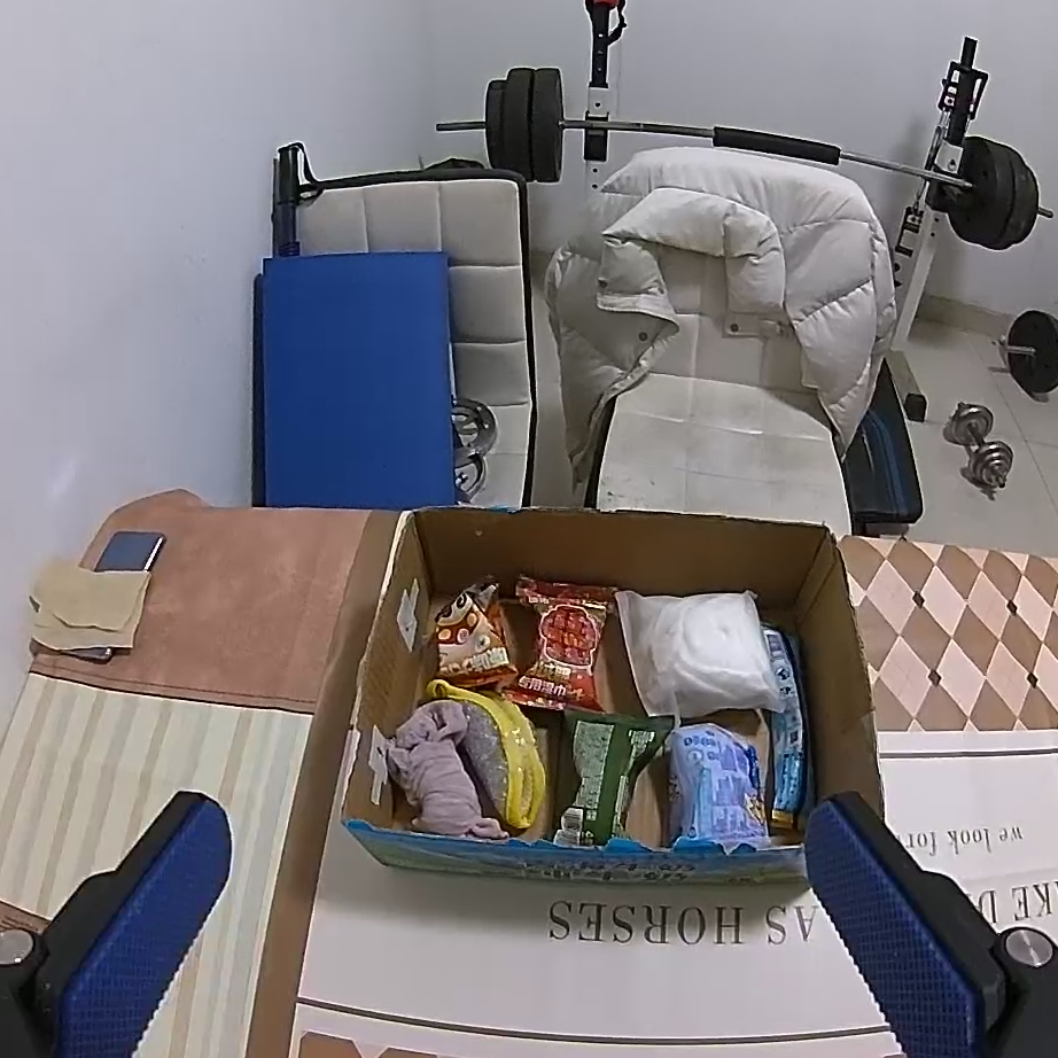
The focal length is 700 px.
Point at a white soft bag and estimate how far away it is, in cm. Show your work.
Position in the image: (699, 648)
Edges: (629, 658), (766, 643)
Size in the image = √((766 - 629)² + (658 - 643)²) = 138 px
Physical size ≈ 11.1 cm
Depth = focal length · physical size / size in the image = 700 · 11.1 / 138 = 56.3 cm
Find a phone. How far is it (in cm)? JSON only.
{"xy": [130, 552], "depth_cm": 69.4}
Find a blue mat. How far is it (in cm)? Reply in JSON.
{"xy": [354, 375], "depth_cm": 103.7}
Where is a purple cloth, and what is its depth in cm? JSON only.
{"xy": [441, 770], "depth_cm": 49.4}
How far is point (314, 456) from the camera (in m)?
1.054
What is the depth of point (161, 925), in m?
0.086
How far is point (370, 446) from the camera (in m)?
1.055
